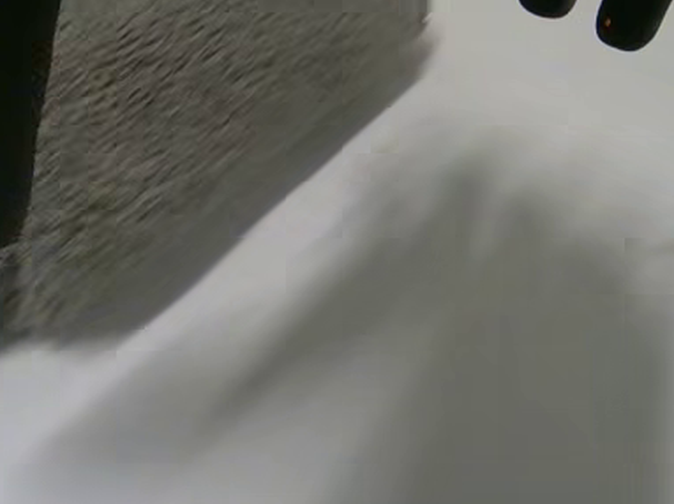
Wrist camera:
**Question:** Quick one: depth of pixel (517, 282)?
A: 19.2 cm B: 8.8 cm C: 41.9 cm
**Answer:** A

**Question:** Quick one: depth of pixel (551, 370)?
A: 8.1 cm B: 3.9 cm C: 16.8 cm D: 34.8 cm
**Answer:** C

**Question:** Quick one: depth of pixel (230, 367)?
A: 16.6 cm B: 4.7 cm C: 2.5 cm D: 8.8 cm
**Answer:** A

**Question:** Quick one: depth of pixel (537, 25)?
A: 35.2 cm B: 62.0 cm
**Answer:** A

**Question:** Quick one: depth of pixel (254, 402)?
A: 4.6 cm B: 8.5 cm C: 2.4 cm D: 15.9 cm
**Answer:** D

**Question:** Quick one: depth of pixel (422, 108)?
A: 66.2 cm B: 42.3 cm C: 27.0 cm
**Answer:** C

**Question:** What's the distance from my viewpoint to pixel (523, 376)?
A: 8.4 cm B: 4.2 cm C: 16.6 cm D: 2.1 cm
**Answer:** C

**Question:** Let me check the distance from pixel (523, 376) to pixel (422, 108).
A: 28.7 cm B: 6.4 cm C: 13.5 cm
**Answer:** C

